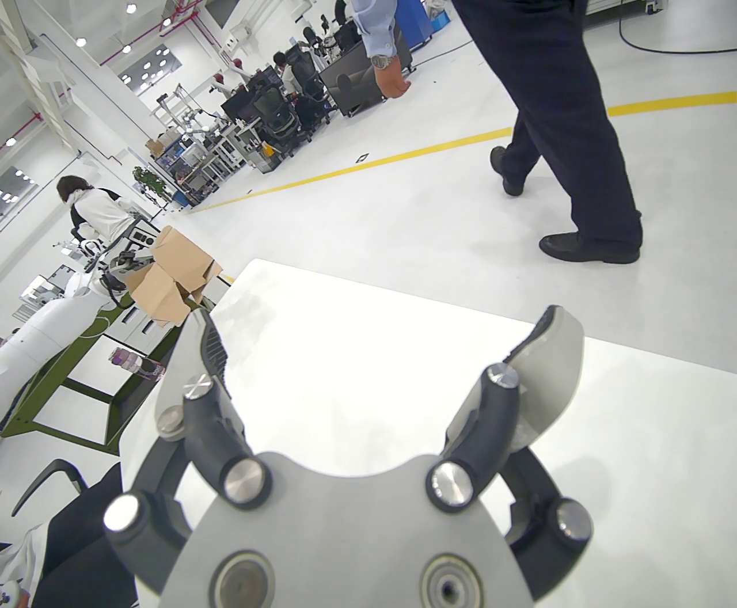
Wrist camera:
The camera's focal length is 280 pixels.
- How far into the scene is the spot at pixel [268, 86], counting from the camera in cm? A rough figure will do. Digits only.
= 294
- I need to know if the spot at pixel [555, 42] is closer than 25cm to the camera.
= nope
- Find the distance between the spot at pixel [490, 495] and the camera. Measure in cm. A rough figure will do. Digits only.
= 21
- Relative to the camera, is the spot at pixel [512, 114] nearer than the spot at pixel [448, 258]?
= nope
